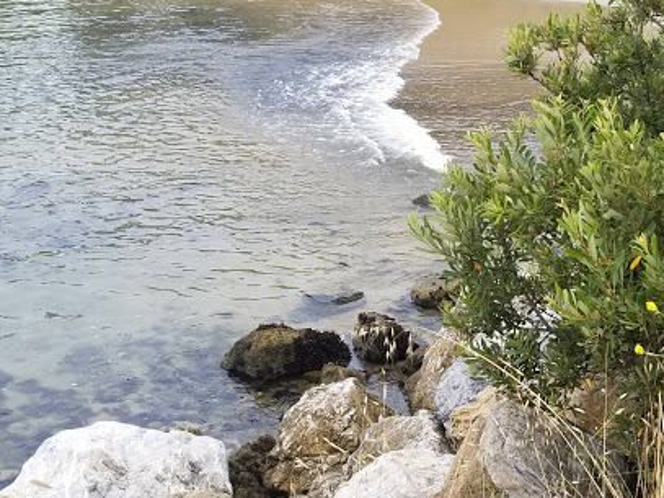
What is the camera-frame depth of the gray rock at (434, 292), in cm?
794.5
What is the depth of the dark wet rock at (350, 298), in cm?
807.8
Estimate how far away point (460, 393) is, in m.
5.473
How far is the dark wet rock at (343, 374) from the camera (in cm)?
669.1
